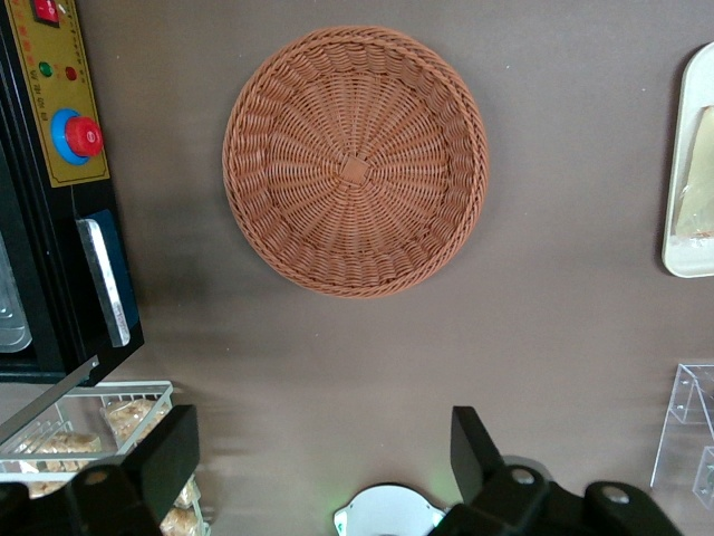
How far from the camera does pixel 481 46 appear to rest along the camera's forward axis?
1.537ft

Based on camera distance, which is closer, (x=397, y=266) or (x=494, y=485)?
(x=494, y=485)

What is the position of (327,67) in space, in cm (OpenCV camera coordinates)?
(-3.6, -22.4, 46.9)

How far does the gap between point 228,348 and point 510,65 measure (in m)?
0.52

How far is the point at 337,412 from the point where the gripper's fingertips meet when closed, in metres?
0.52

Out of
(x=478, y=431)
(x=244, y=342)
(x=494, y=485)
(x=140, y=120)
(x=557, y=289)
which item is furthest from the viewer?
(x=244, y=342)

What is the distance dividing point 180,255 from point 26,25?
0.922 ft

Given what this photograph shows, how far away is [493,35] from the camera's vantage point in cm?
46.4

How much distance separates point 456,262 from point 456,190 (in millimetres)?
103

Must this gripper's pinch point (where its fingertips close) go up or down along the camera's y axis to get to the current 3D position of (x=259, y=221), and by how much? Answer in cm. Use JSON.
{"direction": "up", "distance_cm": 11.5}

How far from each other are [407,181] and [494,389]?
32.6 cm

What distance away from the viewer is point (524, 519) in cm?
9.0

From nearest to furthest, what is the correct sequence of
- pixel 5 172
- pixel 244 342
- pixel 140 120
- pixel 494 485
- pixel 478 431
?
pixel 494 485
pixel 478 431
pixel 5 172
pixel 140 120
pixel 244 342

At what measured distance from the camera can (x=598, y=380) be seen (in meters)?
0.60

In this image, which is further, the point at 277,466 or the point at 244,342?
the point at 277,466

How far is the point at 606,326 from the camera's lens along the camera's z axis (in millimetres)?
574

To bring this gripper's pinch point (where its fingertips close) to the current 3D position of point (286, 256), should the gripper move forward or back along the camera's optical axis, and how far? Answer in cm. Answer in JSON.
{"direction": "forward", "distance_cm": 36.3}

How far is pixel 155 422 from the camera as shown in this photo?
2.099 ft

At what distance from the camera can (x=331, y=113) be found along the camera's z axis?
1.608ft

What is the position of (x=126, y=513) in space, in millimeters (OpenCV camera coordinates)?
(-49, 51, 91)

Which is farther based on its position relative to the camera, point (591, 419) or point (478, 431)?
point (591, 419)

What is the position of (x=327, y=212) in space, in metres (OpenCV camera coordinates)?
(-0.040, -0.075, 0.533)

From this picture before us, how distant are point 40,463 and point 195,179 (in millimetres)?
417

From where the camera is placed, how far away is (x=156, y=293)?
60.5 centimetres

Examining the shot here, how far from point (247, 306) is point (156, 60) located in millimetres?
320

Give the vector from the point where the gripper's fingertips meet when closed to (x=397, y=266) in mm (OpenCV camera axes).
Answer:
(58, -61, 364)

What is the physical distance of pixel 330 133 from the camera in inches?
19.60
